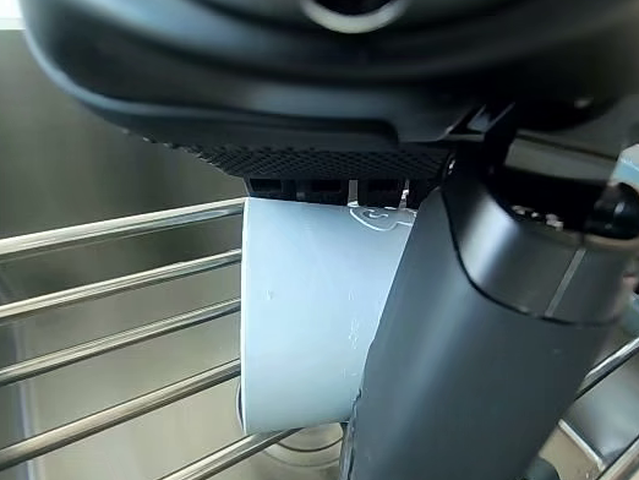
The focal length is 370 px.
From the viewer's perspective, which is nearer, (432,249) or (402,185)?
(432,249)

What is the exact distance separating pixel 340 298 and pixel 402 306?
24 millimetres

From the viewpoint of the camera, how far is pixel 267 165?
0.090 metres

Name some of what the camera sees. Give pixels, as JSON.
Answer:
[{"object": "cup", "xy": [305, 318]}]

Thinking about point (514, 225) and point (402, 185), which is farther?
point (402, 185)

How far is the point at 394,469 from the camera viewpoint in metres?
0.079

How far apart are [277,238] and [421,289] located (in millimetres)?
44

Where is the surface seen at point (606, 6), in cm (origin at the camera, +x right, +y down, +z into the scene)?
(3.3, -2.7, 4.1)

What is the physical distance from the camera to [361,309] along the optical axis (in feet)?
0.318

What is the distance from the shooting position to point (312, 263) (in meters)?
0.098

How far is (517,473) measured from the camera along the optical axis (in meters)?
0.075

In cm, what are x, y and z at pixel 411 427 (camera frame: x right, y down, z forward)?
(1.9, 3.8, 7.3)

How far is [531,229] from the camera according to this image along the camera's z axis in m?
0.052

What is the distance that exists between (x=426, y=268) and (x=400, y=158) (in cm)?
2.5

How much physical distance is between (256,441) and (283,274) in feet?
0.303

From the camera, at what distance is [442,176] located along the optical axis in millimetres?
79

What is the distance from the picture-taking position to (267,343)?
94mm
